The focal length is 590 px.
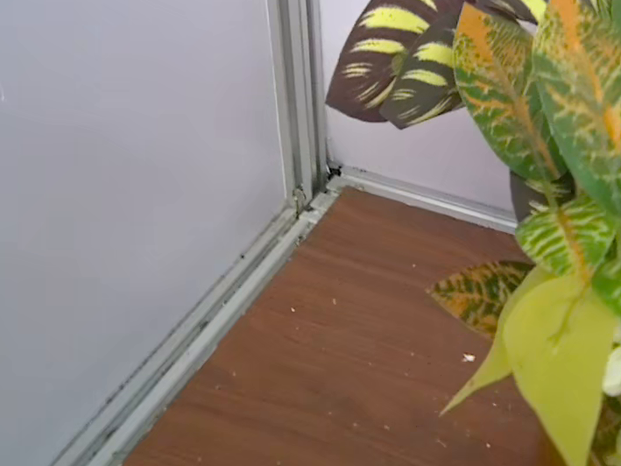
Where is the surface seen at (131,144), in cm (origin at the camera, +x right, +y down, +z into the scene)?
(-10.6, -5.4, 41.3)

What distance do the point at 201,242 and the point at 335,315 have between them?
12.1 centimetres

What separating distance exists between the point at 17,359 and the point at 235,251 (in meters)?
0.176

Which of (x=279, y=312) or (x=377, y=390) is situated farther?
(x=279, y=312)

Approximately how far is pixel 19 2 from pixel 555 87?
270 mm

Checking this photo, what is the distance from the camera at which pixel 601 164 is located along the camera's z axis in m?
0.144

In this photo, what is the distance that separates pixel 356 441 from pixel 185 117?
0.238 meters

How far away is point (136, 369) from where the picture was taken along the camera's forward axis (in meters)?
0.454

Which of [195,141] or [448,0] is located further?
[195,141]

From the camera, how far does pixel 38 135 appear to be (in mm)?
355

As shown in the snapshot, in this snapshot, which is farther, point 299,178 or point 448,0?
point 299,178

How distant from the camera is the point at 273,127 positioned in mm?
536

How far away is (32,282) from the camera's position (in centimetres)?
37.9

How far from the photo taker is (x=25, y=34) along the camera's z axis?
33.0 centimetres

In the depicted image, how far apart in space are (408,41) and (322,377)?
25.2 centimetres

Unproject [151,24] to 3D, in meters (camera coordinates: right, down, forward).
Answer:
(-0.094, -0.123, 0.400)

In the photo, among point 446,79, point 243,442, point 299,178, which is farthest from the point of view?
point 299,178

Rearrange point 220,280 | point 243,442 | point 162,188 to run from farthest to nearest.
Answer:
1. point 220,280
2. point 162,188
3. point 243,442

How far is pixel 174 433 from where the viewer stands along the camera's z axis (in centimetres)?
38.7

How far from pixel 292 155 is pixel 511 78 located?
15.38 inches

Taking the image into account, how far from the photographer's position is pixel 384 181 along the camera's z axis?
0.554 meters

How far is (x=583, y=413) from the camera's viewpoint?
0.369 ft

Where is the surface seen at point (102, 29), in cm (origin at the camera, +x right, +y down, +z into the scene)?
(-11.2, -10.9, 37.1)
